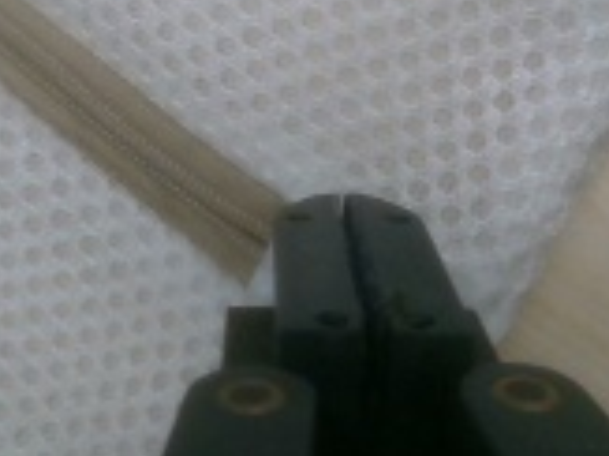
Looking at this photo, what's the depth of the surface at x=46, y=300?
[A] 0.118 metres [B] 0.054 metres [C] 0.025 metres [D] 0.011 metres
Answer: A
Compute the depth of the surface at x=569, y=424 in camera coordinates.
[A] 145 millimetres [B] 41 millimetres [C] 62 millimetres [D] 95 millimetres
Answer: C
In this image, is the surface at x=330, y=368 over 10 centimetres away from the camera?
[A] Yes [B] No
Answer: B
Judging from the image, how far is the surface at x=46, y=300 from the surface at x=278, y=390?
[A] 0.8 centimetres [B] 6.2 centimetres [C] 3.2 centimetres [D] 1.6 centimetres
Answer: B
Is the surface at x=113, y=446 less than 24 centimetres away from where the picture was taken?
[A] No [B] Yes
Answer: B
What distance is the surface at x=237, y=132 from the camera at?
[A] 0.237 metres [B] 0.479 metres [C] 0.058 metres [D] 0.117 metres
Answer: D
